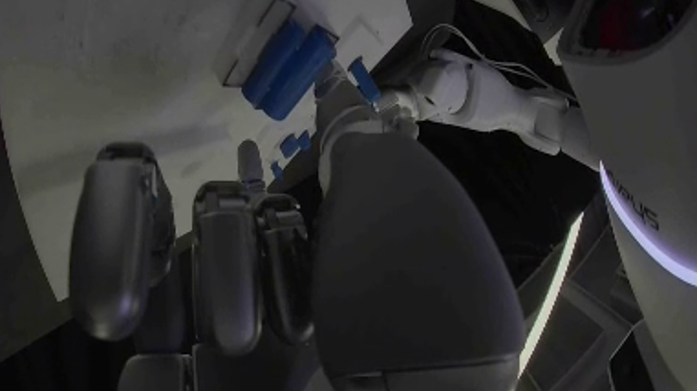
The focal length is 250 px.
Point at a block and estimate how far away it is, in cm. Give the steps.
Location: (293, 64)
Endpoints: (269, 113), (328, 35)
Size in pixels = √((328 − 269)² + (113 − 35)²) = 98 px
Actual size ≈ 5.6 cm
Depth = focal length × actual size / size in pixels = 250 × 5.6 / 98 = 14.3 cm
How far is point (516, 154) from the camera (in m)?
1.071
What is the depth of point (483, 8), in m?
1.043
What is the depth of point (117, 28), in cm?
7.2
